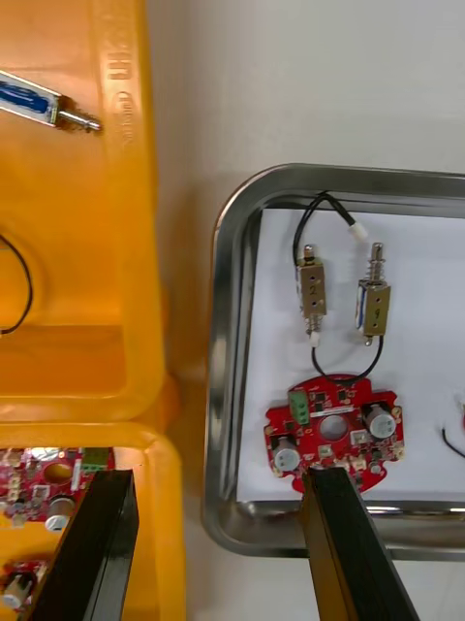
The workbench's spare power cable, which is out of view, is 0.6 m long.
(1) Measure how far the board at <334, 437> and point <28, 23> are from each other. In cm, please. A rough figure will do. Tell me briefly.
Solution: The actual distance between the board at <334, 437> and point <28, 23> is close to 29 cm.
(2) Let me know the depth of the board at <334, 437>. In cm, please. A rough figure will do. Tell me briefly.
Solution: Looking through the camera, the board at <334, 437> is about 26 cm away.
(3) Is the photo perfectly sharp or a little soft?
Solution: A little soft
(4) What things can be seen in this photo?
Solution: Orange bins, metal tray, red circuit boards, small metal devices with wires, dark gripper fingers
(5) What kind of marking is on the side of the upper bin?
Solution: Raised molded characters
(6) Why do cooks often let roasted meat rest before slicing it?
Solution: Resting helps the meat hold on to its juices when it is cut.
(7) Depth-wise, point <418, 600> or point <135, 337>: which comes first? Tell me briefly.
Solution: Comparing point <418, 600> and point <135, 337>, the smaller distance from the camera belongs to point <135, 337>.
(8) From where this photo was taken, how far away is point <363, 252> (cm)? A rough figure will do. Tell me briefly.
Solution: Relative to the camera, point <363, 252> sits at a depth of 22 cm.
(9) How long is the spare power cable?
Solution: 0.6 m
